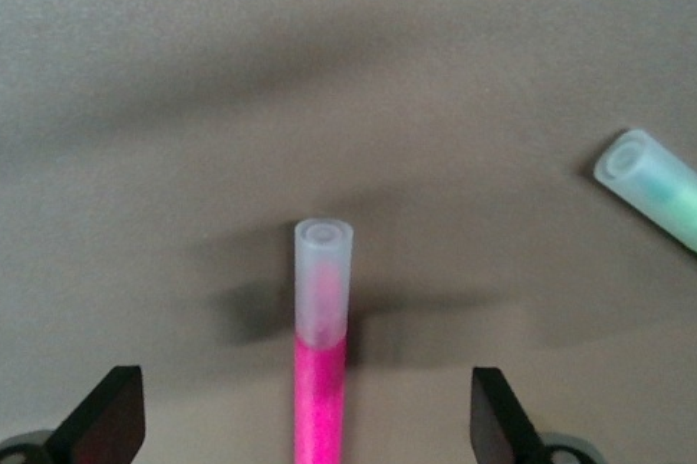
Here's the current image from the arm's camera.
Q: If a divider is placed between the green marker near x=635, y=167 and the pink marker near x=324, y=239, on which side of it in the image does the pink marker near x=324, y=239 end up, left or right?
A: left
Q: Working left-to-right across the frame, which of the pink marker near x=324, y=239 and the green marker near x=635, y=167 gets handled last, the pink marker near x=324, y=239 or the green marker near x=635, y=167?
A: the green marker
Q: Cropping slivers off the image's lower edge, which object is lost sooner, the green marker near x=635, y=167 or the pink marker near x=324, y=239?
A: the pink marker
